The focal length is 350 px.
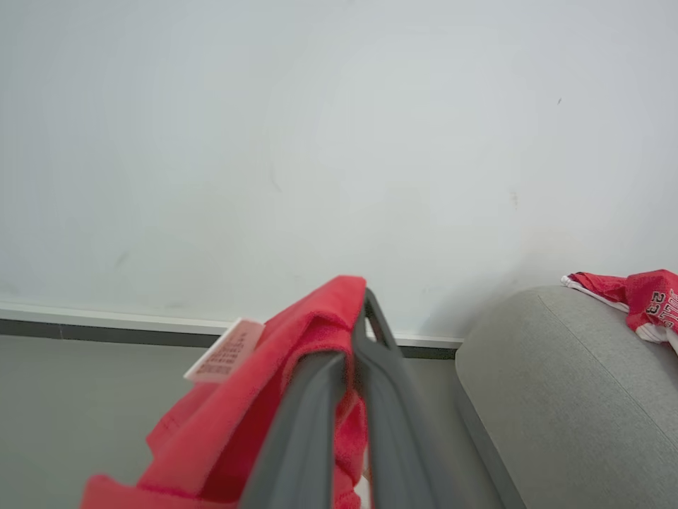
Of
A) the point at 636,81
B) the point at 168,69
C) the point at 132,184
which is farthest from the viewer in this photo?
the point at 636,81

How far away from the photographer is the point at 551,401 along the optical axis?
0.480 m

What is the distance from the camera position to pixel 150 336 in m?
0.641

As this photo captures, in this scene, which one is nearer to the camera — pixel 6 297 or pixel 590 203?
pixel 6 297

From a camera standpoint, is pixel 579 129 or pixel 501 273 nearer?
pixel 579 129

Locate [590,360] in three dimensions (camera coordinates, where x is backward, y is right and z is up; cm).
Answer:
(-46.8, 35.4, -14.9)

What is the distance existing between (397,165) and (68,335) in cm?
64.8

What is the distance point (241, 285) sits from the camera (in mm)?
624

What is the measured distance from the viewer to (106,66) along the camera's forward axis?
1.344 ft

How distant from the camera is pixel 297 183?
539mm

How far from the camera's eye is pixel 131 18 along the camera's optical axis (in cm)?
39.1

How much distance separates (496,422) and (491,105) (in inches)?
20.20

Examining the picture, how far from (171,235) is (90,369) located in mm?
282

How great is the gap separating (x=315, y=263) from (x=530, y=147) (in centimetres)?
41.8

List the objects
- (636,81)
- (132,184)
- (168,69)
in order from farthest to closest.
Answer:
(636,81) > (132,184) > (168,69)

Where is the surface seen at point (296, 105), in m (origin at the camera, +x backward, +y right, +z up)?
(-0.477, -0.057, 0.203)

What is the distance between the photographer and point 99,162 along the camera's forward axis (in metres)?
0.466

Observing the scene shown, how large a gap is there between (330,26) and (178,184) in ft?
0.969

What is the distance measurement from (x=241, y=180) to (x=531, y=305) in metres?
0.515

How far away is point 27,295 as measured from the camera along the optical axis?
1.809 feet

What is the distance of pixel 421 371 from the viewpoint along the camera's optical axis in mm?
803

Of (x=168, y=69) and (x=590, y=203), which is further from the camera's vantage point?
(x=590, y=203)

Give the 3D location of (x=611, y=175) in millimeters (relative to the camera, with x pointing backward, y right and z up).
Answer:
(-647, 520, 151)
